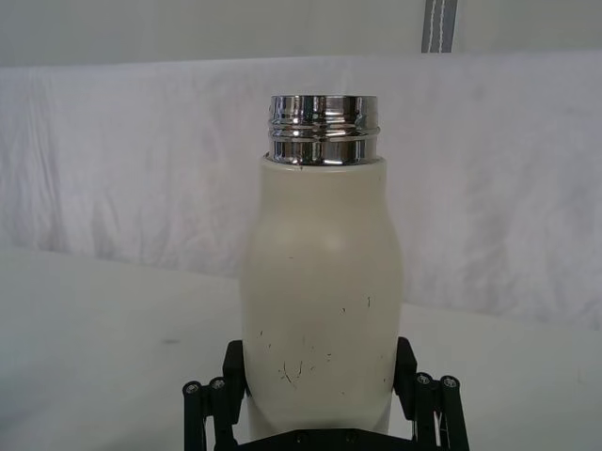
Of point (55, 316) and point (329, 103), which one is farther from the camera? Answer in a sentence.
Point (55, 316) is the farther one.
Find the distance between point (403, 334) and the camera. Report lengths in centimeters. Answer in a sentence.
I'd say 41.3 cm.
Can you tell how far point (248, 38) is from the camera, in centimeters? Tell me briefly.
Around 74.7 cm.
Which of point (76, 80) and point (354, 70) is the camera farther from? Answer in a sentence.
Point (76, 80), it's more distant.
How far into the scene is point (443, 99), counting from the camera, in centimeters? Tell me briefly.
45.3 cm.
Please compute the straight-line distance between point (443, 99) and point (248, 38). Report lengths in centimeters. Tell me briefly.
Just about 46.8 cm.
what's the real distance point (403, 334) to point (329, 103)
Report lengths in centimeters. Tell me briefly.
34.8 cm
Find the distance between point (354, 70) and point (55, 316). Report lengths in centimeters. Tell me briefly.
Looks like 47.6 cm.
